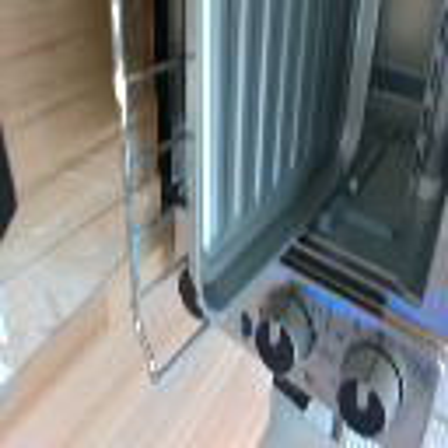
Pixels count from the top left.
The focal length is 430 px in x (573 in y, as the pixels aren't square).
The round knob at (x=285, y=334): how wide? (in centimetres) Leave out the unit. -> 3.1
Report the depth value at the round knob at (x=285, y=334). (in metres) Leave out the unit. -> 0.274
